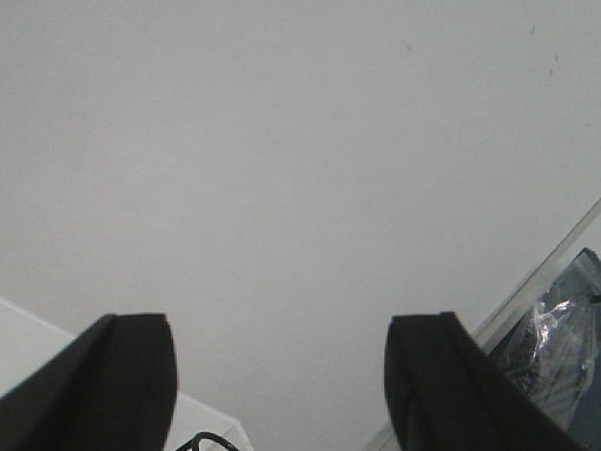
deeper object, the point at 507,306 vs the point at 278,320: the point at 507,306
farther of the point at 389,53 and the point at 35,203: the point at 389,53
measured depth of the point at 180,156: 55.2 cm
